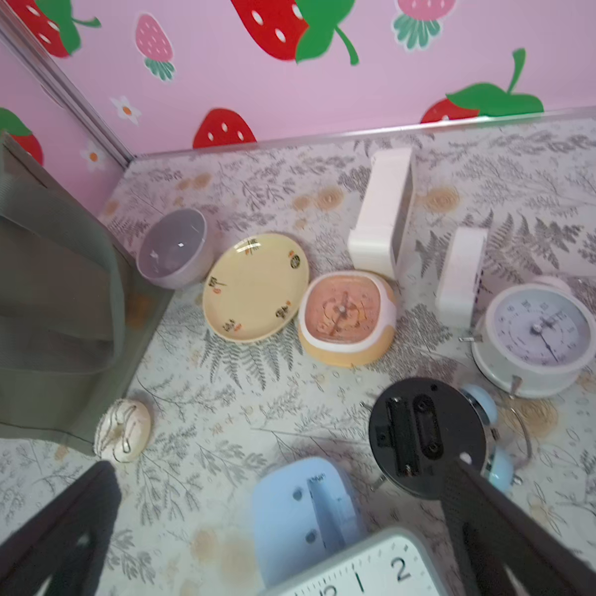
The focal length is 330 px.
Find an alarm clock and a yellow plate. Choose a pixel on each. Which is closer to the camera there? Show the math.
Alarm clock: at (539, 334), depth ≈ 27.2 cm
Yellow plate: at (258, 280), depth ≈ 45.6 cm
Compare the depths: 27.2 < 45.6
Closer: alarm clock
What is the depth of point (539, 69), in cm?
40.1
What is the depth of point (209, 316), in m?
0.441
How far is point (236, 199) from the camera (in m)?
0.558
